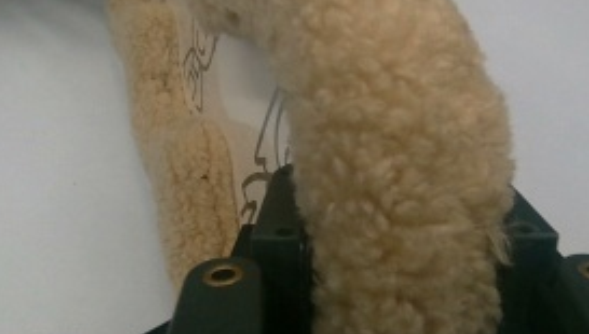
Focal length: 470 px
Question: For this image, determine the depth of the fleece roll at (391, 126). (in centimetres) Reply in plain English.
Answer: Seen from the camera, the fleece roll at (391, 126) lies at a depth of 7.1 centimetres.

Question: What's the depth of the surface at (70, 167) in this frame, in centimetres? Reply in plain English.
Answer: In camera coordinates, the surface at (70, 167) has a depth of 20.5 centimetres.

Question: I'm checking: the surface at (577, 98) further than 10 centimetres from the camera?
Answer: yes

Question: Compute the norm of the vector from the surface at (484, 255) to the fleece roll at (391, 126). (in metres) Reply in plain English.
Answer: The surface at (484, 255) and the fleece roll at (391, 126) are 0.025 metres apart.

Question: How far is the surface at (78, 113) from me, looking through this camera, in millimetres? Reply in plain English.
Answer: From the viewpoint of this photo, the surface at (78, 113) is 226 millimetres away.

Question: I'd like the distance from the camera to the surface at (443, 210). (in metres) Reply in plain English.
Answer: Relative to the camera, the surface at (443, 210) sits at a depth of 0.071 metres.

